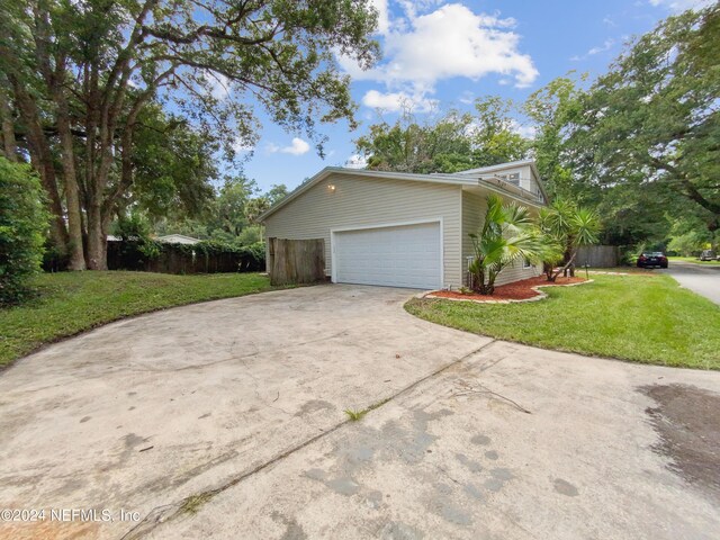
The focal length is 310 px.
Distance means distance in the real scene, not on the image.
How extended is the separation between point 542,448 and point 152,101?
1559 cm

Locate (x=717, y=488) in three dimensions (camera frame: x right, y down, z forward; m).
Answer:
(1.91, 1.17, 1.66)

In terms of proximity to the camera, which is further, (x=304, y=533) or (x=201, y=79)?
(x=201, y=79)

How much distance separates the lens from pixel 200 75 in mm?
10852

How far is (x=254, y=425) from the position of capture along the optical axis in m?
2.22

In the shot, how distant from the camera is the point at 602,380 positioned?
303 cm

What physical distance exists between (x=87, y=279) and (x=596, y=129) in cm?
2420

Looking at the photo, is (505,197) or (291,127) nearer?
(505,197)

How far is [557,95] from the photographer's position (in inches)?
843

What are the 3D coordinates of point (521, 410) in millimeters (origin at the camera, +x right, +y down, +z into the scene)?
(1279, 1109, 2457)

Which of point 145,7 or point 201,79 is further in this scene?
point 201,79

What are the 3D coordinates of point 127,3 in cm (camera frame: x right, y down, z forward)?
(-572, -655, 763)

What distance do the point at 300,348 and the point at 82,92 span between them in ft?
41.8

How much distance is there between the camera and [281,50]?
10.0 meters

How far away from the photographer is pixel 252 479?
5.59 feet

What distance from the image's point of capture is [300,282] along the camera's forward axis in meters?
10.5

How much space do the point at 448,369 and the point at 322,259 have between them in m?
8.23

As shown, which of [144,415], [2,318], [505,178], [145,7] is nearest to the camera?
[144,415]

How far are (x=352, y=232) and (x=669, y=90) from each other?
18468 millimetres

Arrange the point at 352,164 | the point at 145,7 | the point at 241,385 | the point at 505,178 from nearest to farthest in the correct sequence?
the point at 241,385 < the point at 145,7 < the point at 505,178 < the point at 352,164

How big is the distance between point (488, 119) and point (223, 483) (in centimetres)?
2765

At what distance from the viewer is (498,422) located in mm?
2279

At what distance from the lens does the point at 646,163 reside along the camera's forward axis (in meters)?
16.6
